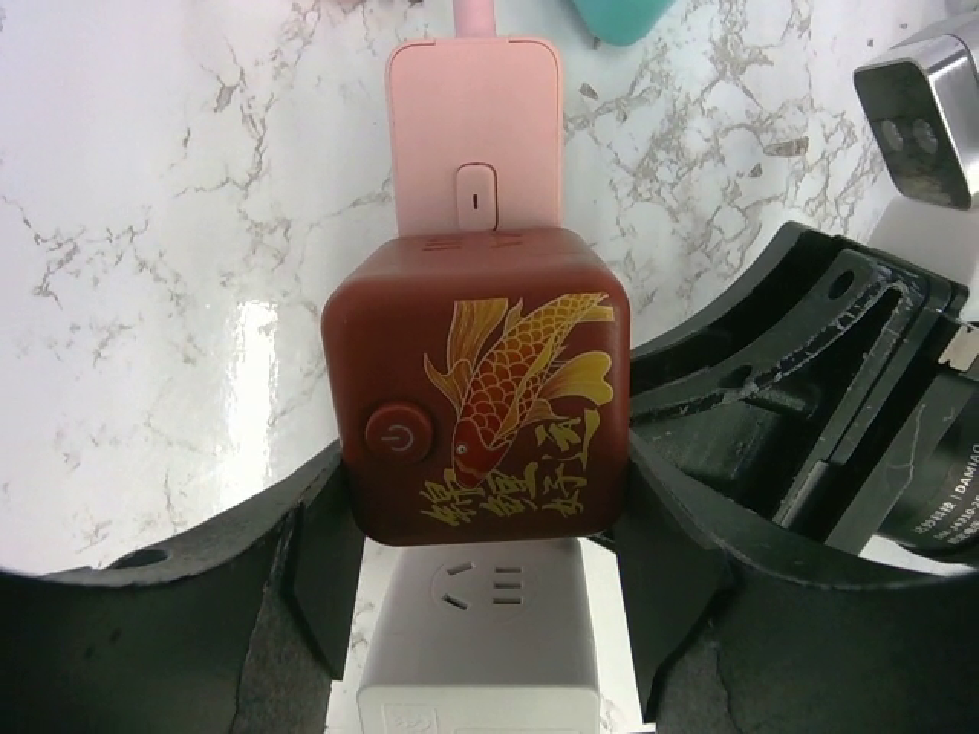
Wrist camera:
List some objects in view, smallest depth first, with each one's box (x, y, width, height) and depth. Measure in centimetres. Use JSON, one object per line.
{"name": "pink plastic device", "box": [387, 0, 176, 237], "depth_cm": 14.4}
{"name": "white power strip", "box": [358, 540, 242, 194], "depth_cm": 15.0}

